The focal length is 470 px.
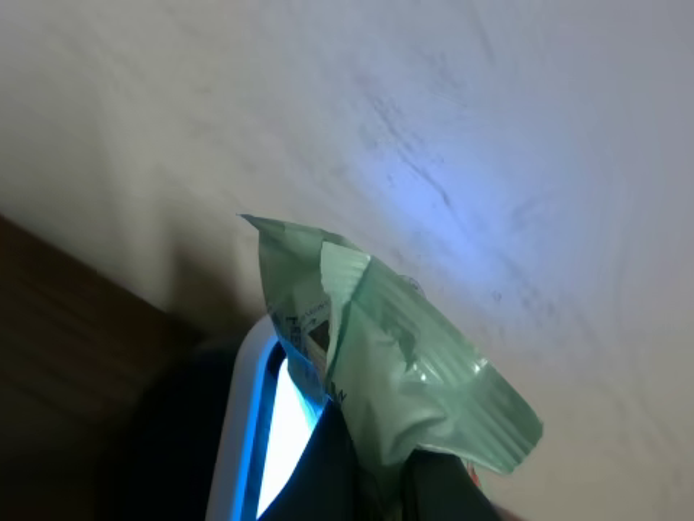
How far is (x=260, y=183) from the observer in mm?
184

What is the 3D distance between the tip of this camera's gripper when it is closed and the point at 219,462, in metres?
0.05

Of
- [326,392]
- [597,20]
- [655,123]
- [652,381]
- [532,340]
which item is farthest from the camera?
[652,381]

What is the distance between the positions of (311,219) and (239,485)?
107 millimetres

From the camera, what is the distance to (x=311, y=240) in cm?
9.6

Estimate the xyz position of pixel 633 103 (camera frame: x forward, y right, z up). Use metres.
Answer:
(0.161, 0.102, 0.056)

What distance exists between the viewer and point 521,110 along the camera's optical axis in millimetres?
163

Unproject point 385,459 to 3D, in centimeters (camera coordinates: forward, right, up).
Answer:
(7.3, 0.6, -3.1)

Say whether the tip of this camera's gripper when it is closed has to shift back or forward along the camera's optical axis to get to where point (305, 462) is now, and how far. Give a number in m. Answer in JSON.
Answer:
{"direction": "back", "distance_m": 0.029}

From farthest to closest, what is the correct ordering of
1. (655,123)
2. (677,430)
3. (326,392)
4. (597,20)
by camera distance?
(677,430) → (655,123) → (597,20) → (326,392)

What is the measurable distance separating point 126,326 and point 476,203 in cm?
16.2

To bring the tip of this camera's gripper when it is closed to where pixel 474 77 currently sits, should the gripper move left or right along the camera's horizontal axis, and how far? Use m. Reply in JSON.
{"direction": "right", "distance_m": 0.038}

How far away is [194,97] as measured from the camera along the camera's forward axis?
16.0cm

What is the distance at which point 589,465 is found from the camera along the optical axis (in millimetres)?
365

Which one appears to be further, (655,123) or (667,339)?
(667,339)

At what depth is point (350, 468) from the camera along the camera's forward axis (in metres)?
0.07

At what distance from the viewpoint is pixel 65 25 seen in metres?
0.15

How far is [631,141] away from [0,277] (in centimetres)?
24.3

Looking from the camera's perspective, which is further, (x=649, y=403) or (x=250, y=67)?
(x=649, y=403)

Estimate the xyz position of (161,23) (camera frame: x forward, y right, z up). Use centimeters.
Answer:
(14.5, -5.7, 7.2)

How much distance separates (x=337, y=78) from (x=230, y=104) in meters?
0.04

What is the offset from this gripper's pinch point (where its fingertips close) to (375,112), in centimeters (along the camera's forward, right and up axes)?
(6.9, 0.5, 8.6)

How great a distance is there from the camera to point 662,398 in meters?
0.30

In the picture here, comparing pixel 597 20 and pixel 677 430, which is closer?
pixel 597 20

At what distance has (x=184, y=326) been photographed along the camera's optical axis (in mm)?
237

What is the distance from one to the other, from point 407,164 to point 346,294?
0.10 m

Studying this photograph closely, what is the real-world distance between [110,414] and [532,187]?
0.624ft
